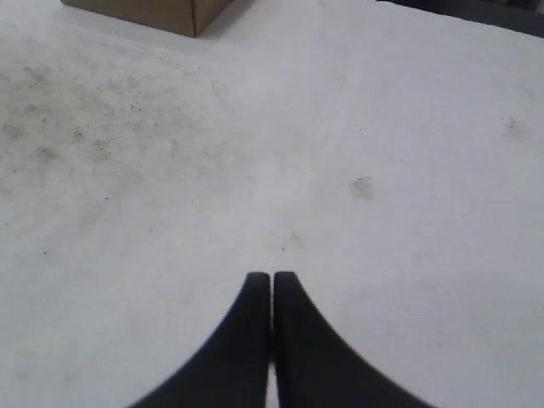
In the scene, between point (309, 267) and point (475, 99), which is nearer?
point (309, 267)

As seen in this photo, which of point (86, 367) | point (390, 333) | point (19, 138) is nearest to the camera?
point (86, 367)

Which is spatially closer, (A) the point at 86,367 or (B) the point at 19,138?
(A) the point at 86,367

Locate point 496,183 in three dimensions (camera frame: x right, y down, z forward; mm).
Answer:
(155, -1, 292)

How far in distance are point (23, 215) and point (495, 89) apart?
37.4 centimetres

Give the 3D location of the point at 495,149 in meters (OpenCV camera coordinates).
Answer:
(0.167, -0.026, 0.315)

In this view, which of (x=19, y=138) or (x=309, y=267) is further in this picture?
(x=19, y=138)

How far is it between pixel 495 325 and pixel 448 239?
5.5cm

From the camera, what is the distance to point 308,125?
31.7 centimetres

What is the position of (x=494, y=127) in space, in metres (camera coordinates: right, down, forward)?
(0.175, -0.045, 0.332)

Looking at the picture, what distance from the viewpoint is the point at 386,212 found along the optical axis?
266 millimetres

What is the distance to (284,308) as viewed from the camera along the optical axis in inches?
3.68

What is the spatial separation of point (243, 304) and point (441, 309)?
0.168 metres

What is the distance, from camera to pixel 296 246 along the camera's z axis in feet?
0.801

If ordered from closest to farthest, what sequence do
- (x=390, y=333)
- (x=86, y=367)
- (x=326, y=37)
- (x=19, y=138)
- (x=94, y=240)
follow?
(x=86, y=367), (x=390, y=333), (x=94, y=240), (x=19, y=138), (x=326, y=37)

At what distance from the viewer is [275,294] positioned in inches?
3.94

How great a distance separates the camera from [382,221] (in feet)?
0.856

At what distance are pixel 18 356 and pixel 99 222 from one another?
3.10 inches

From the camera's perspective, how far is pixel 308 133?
311 mm

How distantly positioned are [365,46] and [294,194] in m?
0.202

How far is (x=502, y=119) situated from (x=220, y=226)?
0.814 feet

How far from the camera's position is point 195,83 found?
1.117ft

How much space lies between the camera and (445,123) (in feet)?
1.087
